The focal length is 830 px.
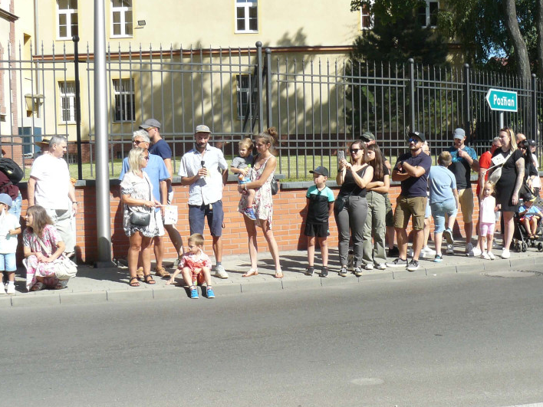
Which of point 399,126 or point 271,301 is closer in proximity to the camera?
point 271,301

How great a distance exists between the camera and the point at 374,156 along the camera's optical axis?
39.1 ft

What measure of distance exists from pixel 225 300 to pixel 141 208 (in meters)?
1.74

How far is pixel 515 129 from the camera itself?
17.7m

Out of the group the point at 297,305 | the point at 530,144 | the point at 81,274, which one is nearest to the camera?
the point at 297,305

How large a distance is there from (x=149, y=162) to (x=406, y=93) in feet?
19.1

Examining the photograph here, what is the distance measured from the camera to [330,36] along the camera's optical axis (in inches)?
1544

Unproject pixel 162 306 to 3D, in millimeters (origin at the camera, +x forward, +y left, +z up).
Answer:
(9689, 1250, -1187)

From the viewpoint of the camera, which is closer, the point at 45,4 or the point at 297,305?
the point at 297,305

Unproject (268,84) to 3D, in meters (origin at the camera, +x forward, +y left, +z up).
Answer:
(13.74, 0.04, 1.95)

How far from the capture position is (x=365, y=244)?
39.1 feet

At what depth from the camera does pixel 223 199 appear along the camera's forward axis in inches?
518

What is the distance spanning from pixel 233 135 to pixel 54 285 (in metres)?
4.35

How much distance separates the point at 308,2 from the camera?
38907 mm

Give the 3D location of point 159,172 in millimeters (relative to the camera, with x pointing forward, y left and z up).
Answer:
(11409, 1521, 426)

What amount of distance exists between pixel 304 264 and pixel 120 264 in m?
2.69

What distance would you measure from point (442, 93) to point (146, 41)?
84.8 ft

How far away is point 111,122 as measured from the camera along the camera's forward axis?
43.8 ft

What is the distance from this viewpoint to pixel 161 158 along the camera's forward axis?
38.0 feet

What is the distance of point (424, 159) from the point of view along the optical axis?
1221 cm

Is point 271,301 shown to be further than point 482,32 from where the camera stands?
No

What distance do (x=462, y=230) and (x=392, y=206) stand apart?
168 cm

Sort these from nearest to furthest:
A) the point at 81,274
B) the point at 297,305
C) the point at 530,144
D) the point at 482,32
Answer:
the point at 297,305, the point at 81,274, the point at 530,144, the point at 482,32
